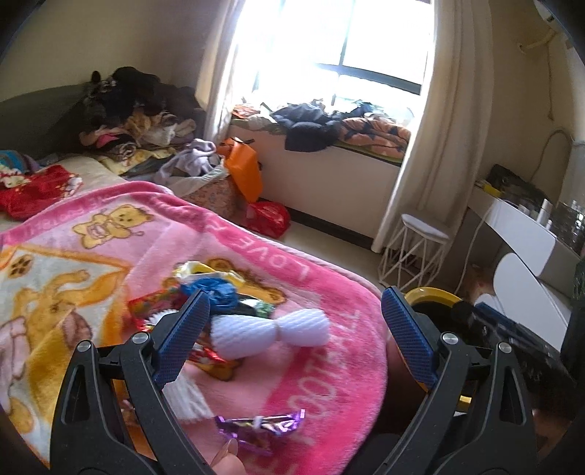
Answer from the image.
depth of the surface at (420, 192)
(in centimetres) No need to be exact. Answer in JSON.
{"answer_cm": 122}
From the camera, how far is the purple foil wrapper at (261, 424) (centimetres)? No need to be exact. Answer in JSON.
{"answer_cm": 15}
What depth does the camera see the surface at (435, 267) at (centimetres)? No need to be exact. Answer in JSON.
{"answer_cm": 113}
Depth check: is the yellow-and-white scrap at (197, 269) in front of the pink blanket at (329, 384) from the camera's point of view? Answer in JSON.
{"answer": false}
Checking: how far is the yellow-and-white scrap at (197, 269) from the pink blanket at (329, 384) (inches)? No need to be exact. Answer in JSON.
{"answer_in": 10}
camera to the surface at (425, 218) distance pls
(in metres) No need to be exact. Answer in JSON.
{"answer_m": 1.15}
